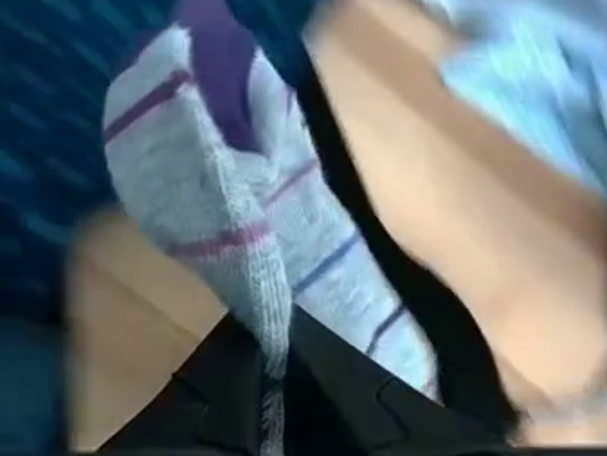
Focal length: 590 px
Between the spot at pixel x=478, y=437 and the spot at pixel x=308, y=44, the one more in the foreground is the spot at pixel x=478, y=437.
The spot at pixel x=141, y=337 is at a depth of 17.4 centimetres.
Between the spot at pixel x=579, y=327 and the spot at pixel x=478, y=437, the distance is 18.5 centimetres.
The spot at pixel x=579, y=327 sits 22.9 centimetres from the camera.
